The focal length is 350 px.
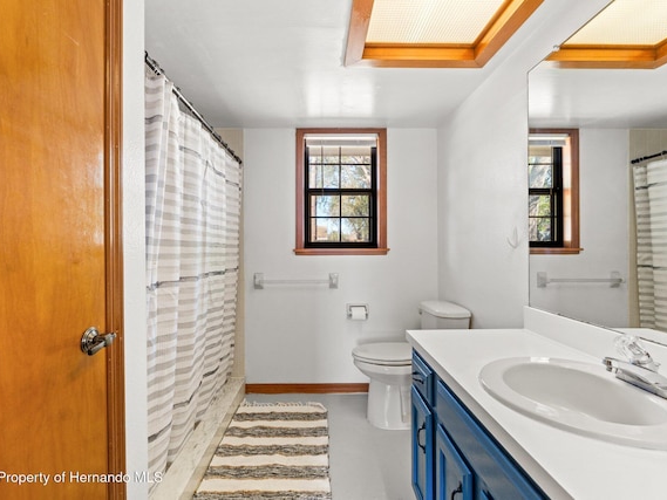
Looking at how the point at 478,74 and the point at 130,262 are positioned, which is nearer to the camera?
the point at 130,262

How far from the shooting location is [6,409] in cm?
61

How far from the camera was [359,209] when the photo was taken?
2.91 metres

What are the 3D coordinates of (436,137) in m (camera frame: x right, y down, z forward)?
(0.82, -0.90, 2.81)

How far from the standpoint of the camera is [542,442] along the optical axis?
0.69m

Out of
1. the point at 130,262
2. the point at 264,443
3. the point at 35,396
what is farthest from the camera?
the point at 264,443

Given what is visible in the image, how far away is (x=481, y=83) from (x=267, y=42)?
4.02 feet

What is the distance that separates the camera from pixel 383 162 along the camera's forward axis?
9.16ft

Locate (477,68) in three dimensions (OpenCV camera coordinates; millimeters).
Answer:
(752, -949, 1854)

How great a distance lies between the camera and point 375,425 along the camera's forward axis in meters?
2.28

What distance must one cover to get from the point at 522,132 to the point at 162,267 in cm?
169

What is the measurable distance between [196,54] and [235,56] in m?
0.19

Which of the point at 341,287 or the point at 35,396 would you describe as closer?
the point at 35,396

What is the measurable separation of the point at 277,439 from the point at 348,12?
2.22m

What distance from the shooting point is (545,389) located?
1101mm

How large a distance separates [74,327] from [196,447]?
4.16 ft

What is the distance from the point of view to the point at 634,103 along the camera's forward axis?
1124 millimetres

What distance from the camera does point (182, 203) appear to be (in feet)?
5.35

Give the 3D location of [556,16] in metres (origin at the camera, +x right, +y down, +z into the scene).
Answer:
(0.87, -0.91, 1.39)

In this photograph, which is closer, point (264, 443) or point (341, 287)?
point (264, 443)

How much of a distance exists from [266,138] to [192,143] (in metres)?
1.16

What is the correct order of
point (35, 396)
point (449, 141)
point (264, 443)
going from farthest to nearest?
point (449, 141), point (264, 443), point (35, 396)

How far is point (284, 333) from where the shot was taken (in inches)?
109
